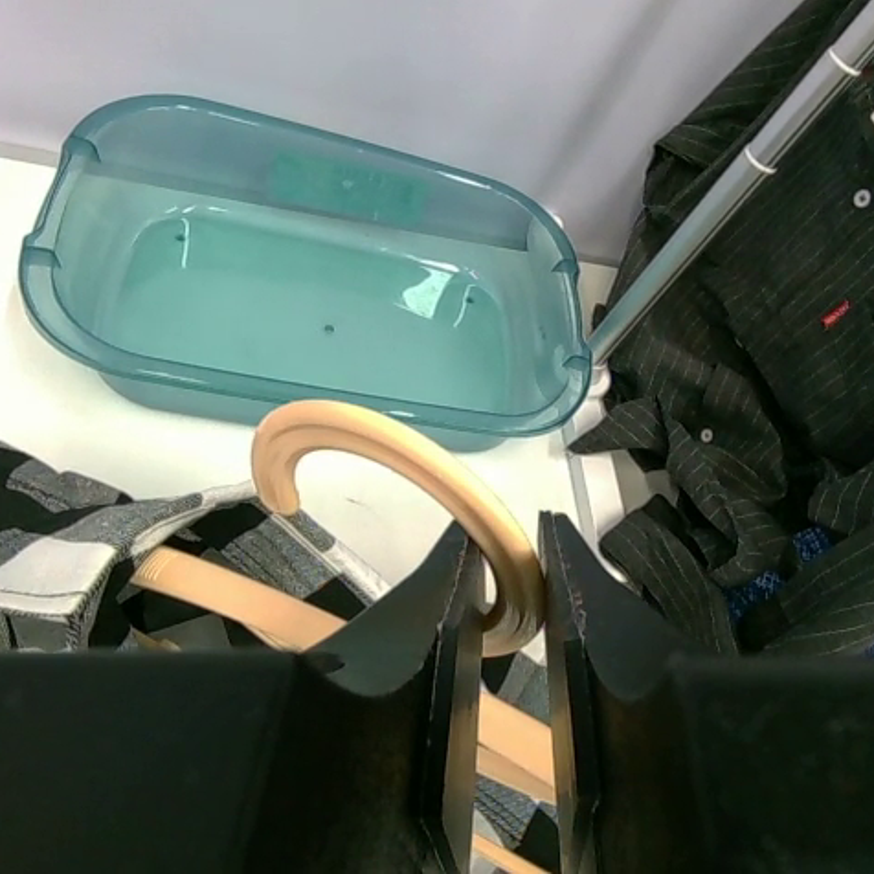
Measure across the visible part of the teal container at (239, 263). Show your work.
Physical size ≈ 36.6 cm
Opposite edges: (36, 219), (586, 351)
Apparent size = √((586 - 36)² + (351 - 219)²) = 566 px
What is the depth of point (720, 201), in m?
0.451
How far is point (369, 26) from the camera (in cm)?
51.3
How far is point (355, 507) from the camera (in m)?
0.495
